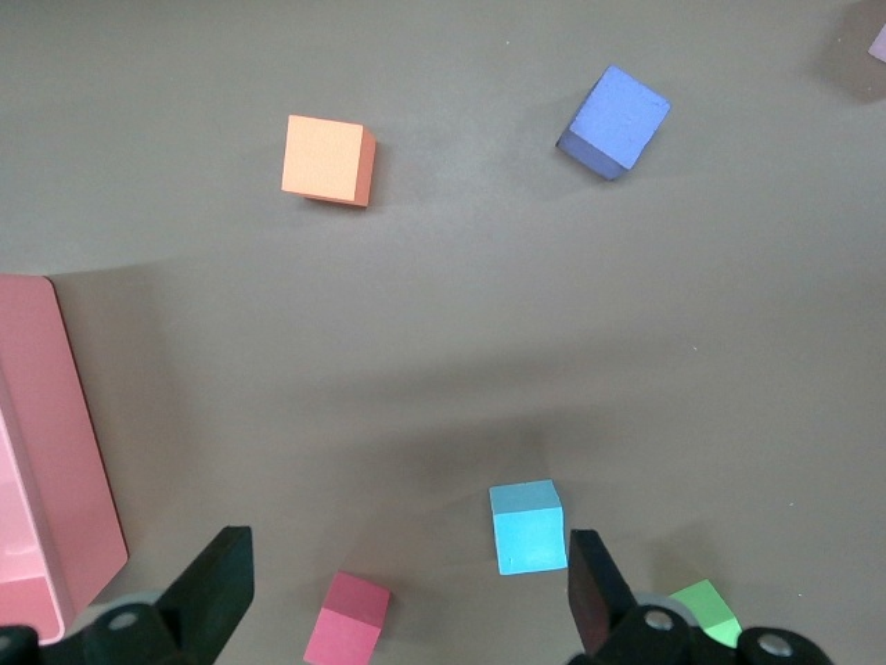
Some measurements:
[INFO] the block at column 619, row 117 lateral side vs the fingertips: Right
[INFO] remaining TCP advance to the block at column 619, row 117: 27.4 cm
